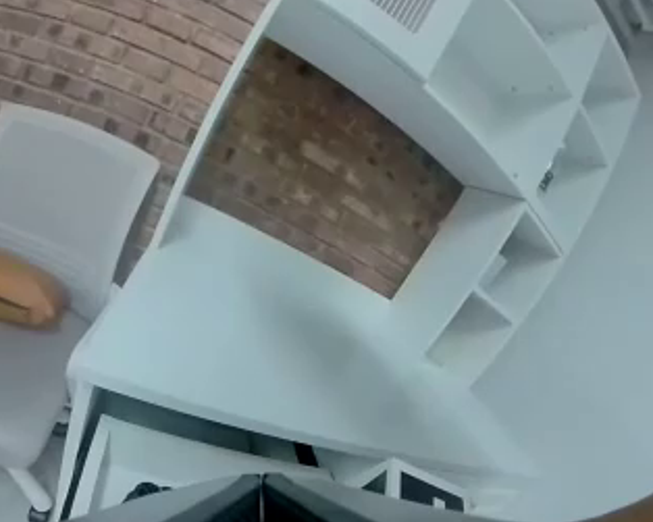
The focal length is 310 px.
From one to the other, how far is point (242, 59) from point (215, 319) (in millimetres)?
414

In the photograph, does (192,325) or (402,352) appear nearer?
(192,325)

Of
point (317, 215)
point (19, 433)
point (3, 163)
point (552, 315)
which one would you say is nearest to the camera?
point (19, 433)

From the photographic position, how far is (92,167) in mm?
619

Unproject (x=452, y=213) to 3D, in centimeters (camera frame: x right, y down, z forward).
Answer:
(37.7, -14.9, 96.3)

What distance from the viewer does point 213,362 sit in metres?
0.314

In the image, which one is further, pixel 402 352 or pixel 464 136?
pixel 402 352

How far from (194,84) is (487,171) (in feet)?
2.404

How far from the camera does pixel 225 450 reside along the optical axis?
13.44 inches

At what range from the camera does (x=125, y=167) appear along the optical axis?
654 millimetres

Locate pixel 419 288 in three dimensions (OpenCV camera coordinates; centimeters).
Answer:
(27.1, 7.4, 93.3)

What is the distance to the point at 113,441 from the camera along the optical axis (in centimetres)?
27.8

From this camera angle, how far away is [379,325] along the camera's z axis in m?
0.924

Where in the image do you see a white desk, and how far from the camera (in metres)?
(265, 350), 0.405 metres

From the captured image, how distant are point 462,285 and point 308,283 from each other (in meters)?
0.399

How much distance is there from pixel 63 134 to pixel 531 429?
5.276 ft

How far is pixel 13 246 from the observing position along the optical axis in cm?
53.1

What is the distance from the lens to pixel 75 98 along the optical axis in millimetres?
605
